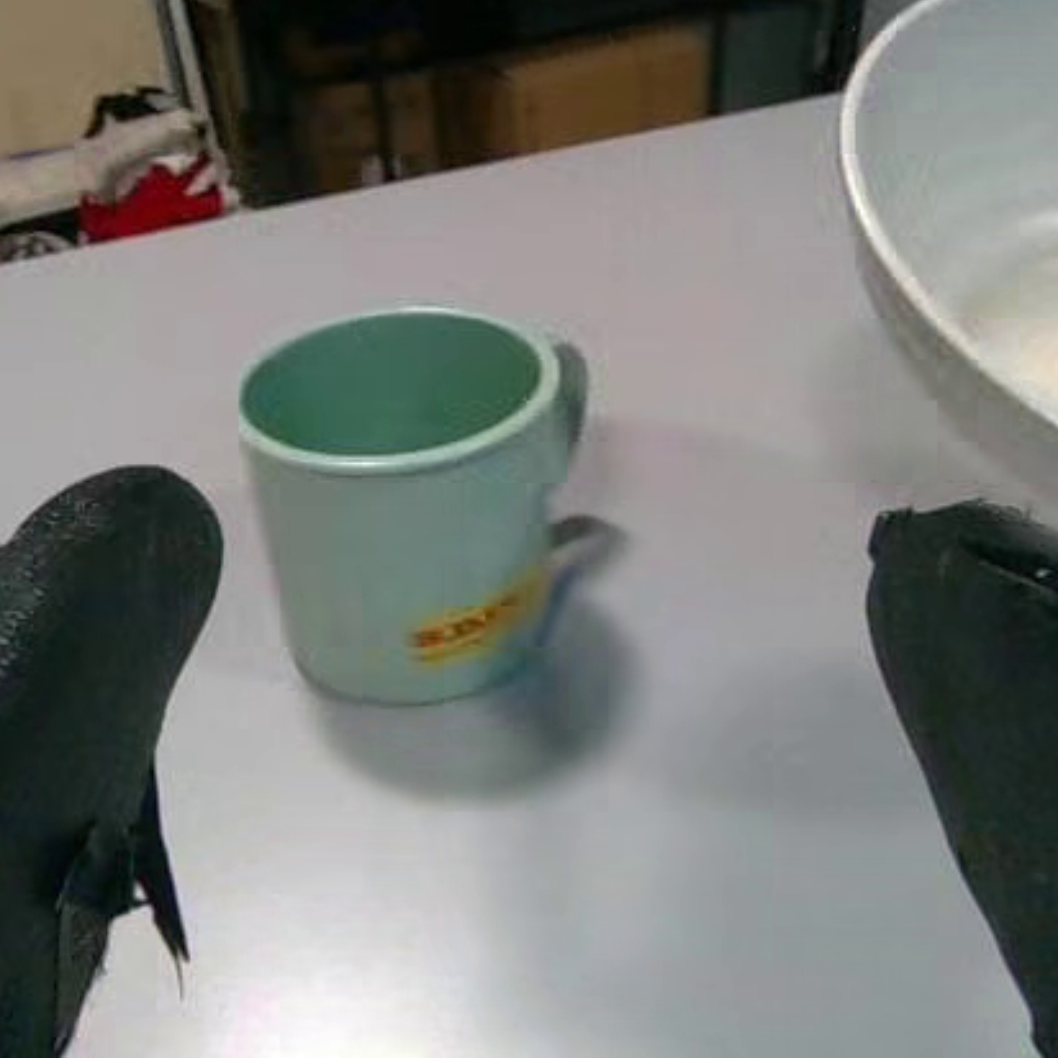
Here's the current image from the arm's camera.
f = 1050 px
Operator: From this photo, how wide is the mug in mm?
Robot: roughly 68 mm
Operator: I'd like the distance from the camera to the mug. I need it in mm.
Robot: roughly 241 mm
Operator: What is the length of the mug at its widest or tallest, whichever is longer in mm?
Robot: roughly 104 mm
